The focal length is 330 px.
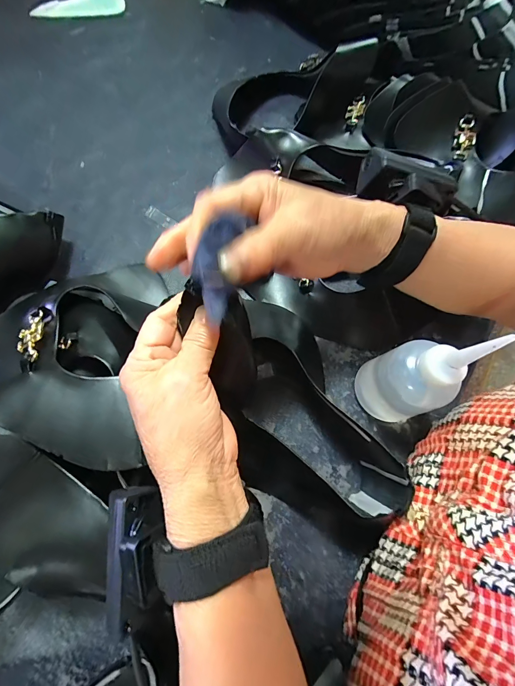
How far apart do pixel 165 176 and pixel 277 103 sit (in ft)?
0.612

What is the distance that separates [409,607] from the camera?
19.7 cm

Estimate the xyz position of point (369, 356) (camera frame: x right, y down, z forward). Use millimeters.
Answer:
(123, 14, 368)

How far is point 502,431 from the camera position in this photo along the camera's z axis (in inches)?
9.17

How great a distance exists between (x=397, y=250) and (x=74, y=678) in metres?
0.418

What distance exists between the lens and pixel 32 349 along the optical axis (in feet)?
0.869

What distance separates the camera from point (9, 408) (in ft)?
0.801

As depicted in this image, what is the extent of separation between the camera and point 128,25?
481mm

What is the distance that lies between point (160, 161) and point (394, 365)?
387mm

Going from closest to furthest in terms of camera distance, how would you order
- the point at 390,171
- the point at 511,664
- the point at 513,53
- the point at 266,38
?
the point at 511,664
the point at 390,171
the point at 513,53
the point at 266,38

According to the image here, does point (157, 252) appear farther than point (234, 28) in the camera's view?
No

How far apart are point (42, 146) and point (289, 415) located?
491 mm

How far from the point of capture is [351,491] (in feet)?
1.064

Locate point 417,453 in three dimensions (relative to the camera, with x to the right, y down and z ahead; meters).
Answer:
(0.137, 0.094, 0.292)

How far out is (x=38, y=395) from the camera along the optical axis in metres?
0.252

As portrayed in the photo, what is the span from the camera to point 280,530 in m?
0.312

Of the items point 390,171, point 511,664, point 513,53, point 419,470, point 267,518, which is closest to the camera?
point 511,664

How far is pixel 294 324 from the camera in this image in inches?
14.23

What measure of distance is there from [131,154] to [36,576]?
1.522 feet

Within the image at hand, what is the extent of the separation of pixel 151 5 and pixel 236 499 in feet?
2.372

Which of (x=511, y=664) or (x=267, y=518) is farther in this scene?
(x=267, y=518)

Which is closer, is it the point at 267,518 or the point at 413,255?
the point at 413,255

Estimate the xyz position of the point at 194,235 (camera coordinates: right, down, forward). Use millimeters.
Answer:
(-36, -62, 184)
